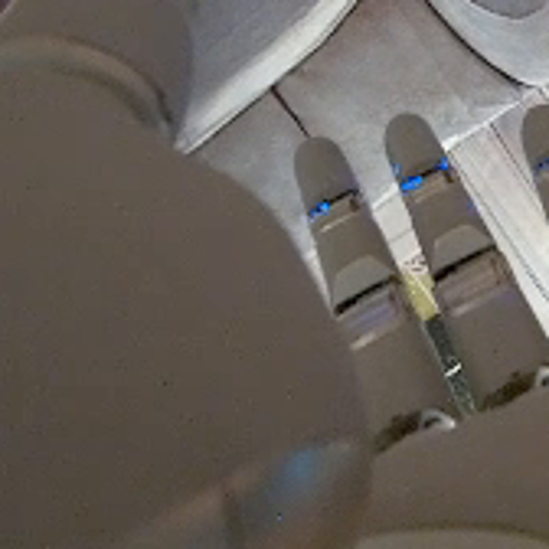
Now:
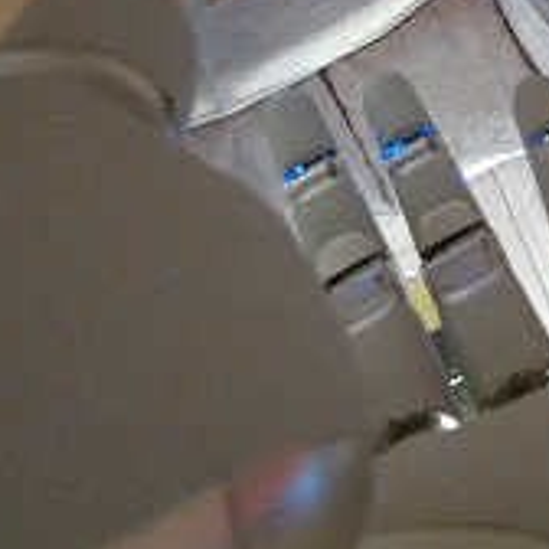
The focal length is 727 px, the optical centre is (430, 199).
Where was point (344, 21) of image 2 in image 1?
[285, 36]
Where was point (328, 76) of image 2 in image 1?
[279, 92]
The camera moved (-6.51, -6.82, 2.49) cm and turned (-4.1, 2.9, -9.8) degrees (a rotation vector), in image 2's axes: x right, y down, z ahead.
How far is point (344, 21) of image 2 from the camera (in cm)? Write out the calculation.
Same point in image 1: (285, 36)
Lens distortion: small, but non-square pixels can throw off triangulation
Estimated depth ~ 62.4 cm
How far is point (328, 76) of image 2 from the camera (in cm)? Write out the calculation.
Same point in image 1: (279, 92)
Lens distortion: small, but non-square pixels can throw off triangulation
Estimated depth ~ 64.9 cm
